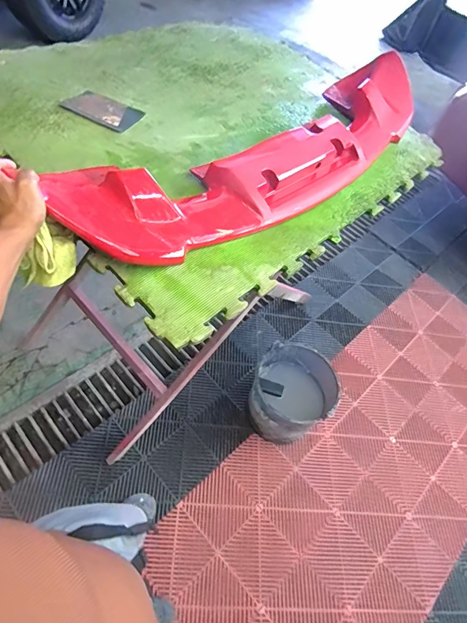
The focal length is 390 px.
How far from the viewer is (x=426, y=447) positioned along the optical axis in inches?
60.85

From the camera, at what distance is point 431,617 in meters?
1.227

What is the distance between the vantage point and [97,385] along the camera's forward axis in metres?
1.540

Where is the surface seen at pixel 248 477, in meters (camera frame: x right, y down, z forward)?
(0.053, 0.589, 1.378)

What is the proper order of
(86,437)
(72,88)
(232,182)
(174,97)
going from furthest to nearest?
(86,437), (174,97), (72,88), (232,182)

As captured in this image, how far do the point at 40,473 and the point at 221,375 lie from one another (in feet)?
2.344

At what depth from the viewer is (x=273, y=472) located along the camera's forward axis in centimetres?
140.3

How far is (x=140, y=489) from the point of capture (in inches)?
51.49

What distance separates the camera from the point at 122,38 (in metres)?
1.157

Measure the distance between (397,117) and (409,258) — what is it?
126.1cm

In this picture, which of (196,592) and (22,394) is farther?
(22,394)

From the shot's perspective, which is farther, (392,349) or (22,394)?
(392,349)

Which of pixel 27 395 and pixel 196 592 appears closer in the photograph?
pixel 196 592

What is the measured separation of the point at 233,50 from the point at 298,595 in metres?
1.676

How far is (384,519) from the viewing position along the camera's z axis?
137.4 cm

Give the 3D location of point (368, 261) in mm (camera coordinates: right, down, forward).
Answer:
(720, -267, 2079)

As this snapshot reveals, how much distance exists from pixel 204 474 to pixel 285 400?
38.0 centimetres

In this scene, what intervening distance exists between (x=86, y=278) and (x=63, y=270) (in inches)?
40.83

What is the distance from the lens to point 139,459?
135.4cm

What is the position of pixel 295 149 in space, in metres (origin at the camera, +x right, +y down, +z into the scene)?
(0.133, -0.347, 0.833)

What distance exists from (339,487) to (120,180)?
1284 millimetres

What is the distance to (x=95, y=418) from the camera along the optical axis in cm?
150.1

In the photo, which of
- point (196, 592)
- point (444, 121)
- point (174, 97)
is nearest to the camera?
point (174, 97)
